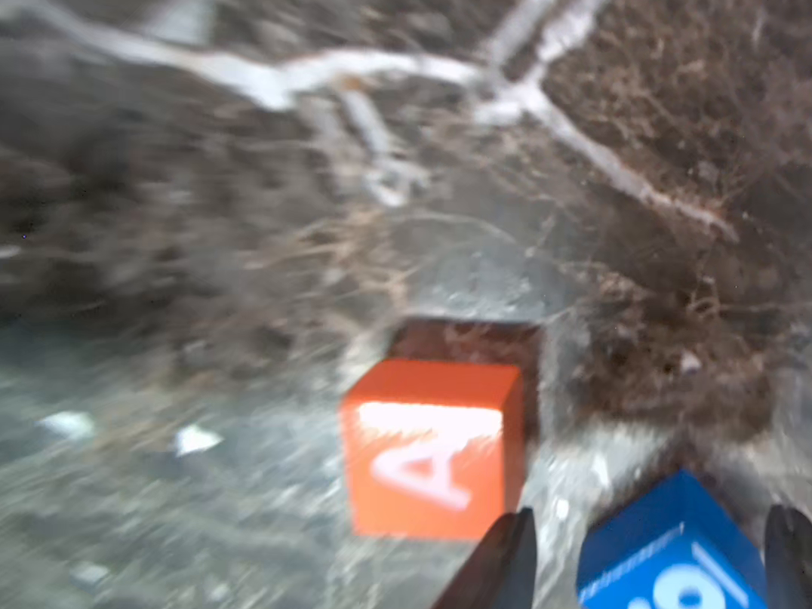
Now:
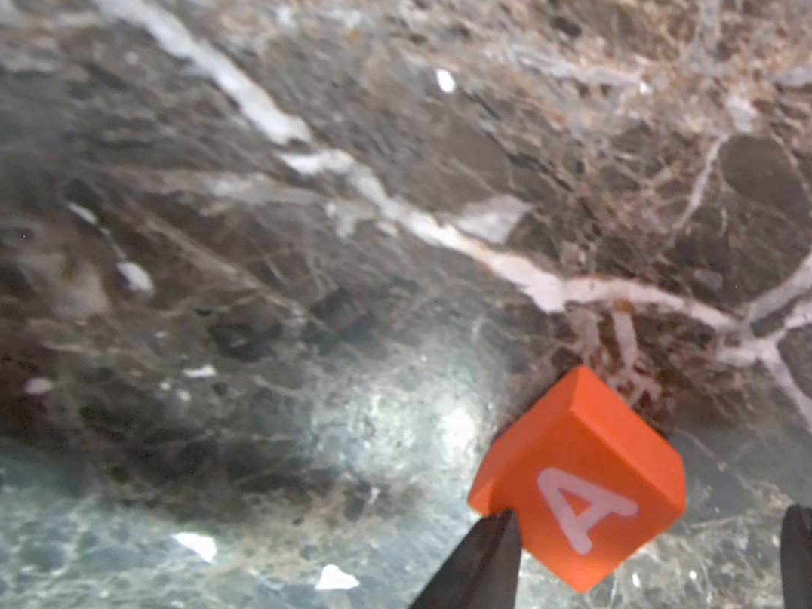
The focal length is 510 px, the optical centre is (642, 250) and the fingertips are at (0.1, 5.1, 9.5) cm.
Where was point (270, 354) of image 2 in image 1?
[45, 221]
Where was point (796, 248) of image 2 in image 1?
out of view
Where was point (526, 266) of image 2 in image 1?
[235, 62]
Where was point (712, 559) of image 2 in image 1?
[557, 363]
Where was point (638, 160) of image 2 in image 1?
out of view
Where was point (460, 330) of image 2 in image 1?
[205, 153]
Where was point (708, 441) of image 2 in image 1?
[502, 224]
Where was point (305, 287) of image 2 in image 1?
[48, 145]
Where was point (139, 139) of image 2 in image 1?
out of view
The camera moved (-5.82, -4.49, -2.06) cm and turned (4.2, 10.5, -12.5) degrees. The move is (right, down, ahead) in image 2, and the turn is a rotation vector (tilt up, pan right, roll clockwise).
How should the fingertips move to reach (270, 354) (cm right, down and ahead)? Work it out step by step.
Match in image 1: (45, 221)
Lens distortion: small
With the camera's turn undone = (45, 221) rotated by (-4.2, -10.5, 12.5) degrees = (-204, 79)
Disparity in x = -204 - 270 = -474 px
Pixels from centre = -204 - 642 = -846 px
Depth = (focal length * move right - pixels from centre * move ahead) / disparity = (510 * (-5.82) - (-846) * (-2.06)) / (-474) = (-2968.2 - 1742.76) / (-474) = -4710.96 / (-474) = 9.9 cm
Right of the camera = (x - centre x) * depth / focal length = (270 - 642) * 9.9 / 510 = -7.2 cm
Down from the camera = (y - centre y) * depth / focal length = (354 - 250) * 9.9 / 510 = 2.0 cm
From the fingertips = (right, down, depth) - fingertips = (-7.2, 2.0, 9.9) - (0.1, 5.1, 9.5) = (-7.3, -3.1, 0.4) cm
Between the fingers? no
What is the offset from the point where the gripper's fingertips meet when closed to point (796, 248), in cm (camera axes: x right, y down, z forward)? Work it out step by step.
Match in image 1: out of view, so can't triangulate
Estimated depth ~ 10.6 cm
Right of the camera = (x - centre x) * depth / focal length = (796 - 642) * 10.6 / 510 = 3.2 cm
Down from the camera = (y - centre y) * depth / focal length = (248 - 250) * 10.6 / 510 = 0.0 cm
From the fingertips = (right, down, depth) - fingertips = (3.2, 0.0, 10.6) - (0.1, 5.1, 9.5) = (3.1, -5.1, 1.1) cm
Between the fingers? no
